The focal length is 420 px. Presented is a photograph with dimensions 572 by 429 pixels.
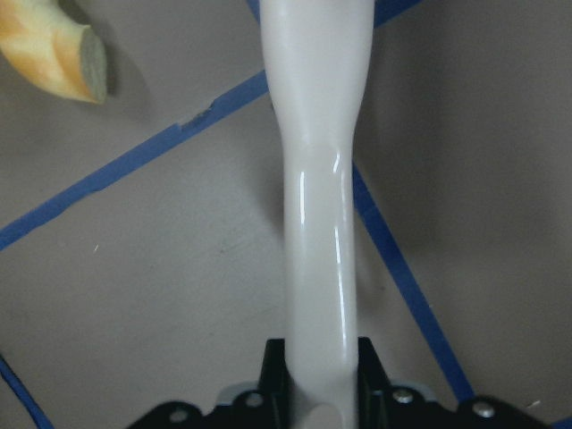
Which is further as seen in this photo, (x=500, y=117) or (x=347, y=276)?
(x=500, y=117)

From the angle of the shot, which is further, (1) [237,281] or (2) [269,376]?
(1) [237,281]

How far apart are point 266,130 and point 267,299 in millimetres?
90

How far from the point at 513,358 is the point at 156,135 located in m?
0.222

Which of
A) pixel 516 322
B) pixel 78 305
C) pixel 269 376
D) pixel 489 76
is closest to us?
pixel 269 376

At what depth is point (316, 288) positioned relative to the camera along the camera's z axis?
128 millimetres

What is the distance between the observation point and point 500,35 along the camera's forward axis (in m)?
0.187

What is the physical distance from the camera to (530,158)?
19.7 centimetres

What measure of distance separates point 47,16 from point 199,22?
0.066 m

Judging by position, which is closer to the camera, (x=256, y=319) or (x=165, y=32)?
(x=165, y=32)

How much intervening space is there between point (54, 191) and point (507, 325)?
0.826 ft

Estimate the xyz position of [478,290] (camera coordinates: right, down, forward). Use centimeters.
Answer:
(9.9, 3.9, 21.5)

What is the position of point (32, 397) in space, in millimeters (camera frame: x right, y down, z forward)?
(-159, 113, 257)

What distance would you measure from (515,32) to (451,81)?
34 millimetres

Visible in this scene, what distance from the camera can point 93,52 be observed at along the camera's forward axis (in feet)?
0.635

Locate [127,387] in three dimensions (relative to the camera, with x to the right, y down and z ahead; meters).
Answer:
(-0.096, 0.103, 0.248)

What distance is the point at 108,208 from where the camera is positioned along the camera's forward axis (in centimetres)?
22.3

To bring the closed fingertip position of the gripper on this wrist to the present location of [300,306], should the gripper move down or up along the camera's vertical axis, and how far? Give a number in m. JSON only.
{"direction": "up", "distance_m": 0.030}

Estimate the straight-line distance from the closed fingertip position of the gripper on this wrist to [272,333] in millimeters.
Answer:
74

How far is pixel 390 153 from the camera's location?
0.203m

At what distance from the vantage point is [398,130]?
7.88 inches

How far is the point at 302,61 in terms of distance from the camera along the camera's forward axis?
13.0cm

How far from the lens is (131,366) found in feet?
0.803

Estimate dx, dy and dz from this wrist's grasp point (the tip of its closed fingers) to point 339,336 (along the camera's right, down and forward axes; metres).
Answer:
(0.004, -0.021, -0.033)

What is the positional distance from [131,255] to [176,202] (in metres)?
0.041

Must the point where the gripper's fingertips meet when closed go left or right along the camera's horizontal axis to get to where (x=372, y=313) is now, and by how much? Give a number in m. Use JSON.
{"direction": "right", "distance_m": 0.033}

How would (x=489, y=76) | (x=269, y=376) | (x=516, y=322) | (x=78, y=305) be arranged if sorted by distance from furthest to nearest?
(x=78, y=305), (x=516, y=322), (x=489, y=76), (x=269, y=376)
